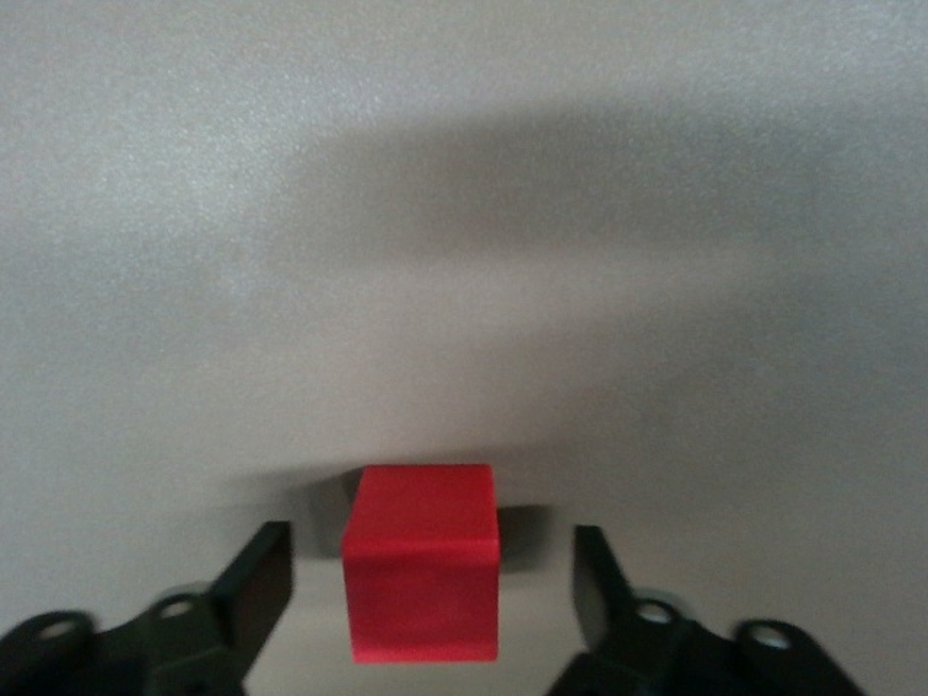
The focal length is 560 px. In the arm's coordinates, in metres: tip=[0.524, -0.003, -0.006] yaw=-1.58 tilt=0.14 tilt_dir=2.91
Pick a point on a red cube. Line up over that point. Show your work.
Red cube: pixel (424, 582)
Spot straight below the gripper: (433, 566)
Gap right in the picture ≈ 0.001 m
Gap up in the picture ≈ 0.017 m (measured in the arm's xy plane; from this camera angle, the point appears below the landing spot)
Picture right, in the arm's axes = (cos(yaw), sin(yaw)) = (cos(-1.58), sin(-1.58)) = (-0.009, -1.000)
Picture up, in the arm's axes = (-sin(yaw), cos(yaw)) = (1.000, -0.009)
Move = gap right × picture right + gap up × picture up = 0.001 × (-0.009, -1.000) + 0.017 × (1.000, -0.009) = (0.017, -0.001) m
Target = tip + move = (0.524, -0.003) + (0.017, -0.001) = (0.541, -0.004) m
Distance to move = √(0.017² + (-0.001)²) = 0.017 m
Already lined up (within 0.02 m)? 0.017 < 0.02, so yes
